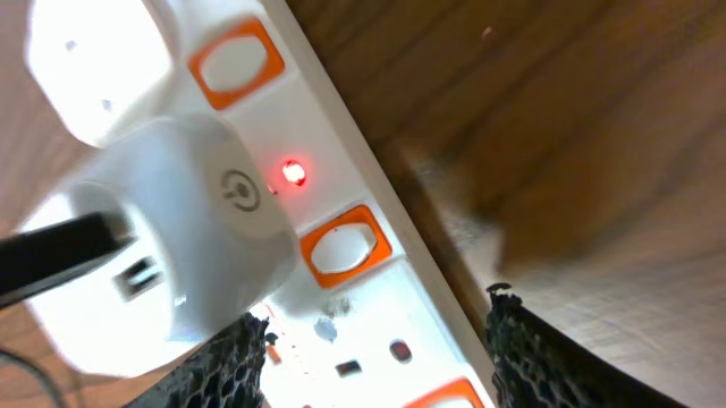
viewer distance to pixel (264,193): 8.1 centimetres
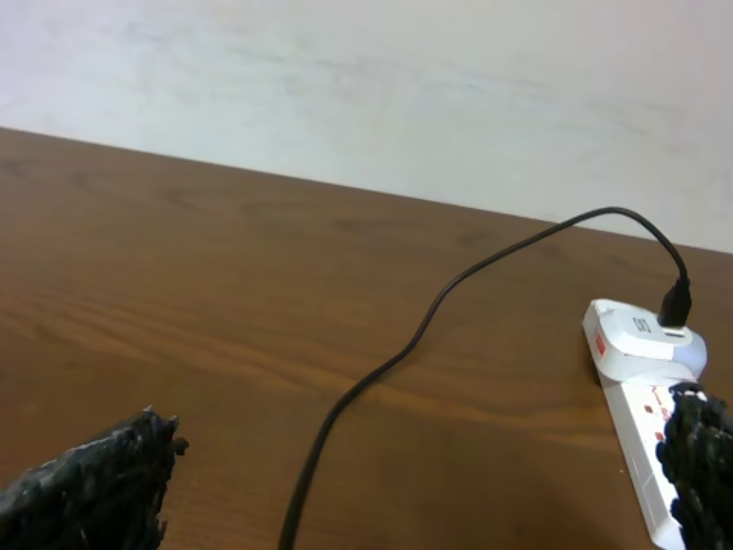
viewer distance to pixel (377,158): 60.1 centimetres
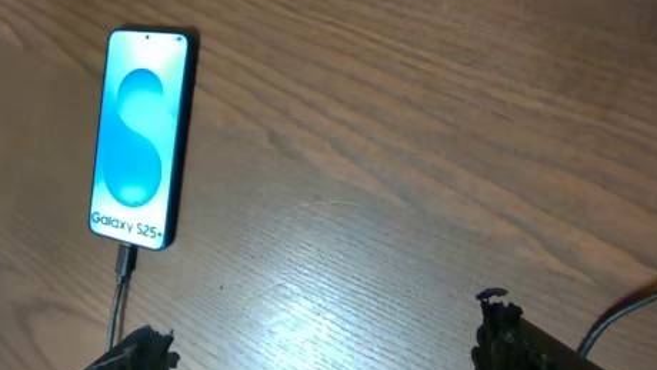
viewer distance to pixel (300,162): 30.4 centimetres
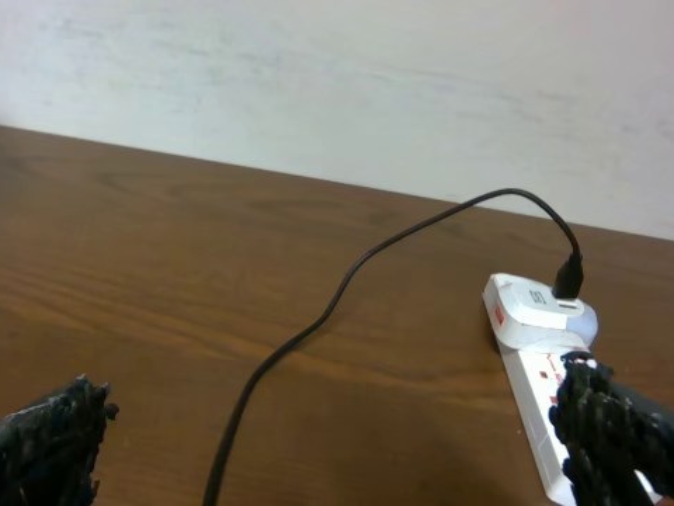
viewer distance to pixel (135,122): 60.3 centimetres
